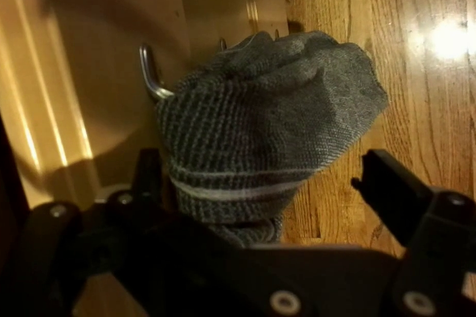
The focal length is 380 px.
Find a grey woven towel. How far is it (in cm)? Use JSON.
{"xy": [266, 113], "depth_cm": 20.2}
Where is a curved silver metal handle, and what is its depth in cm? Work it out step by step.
Location: (159, 93)
Endpoints: (139, 49), (164, 98)
Apparent size = √((164 − 139)² + (98 − 49)²) = 55 px
Real size ≈ 2.5 cm
Distance from the camera = focal length × real size ÷ apparent size = 380 × 2.5 ÷ 55 = 17.3 cm
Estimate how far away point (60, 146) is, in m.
0.130
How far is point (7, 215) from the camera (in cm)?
16.4
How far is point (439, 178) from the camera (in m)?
0.879
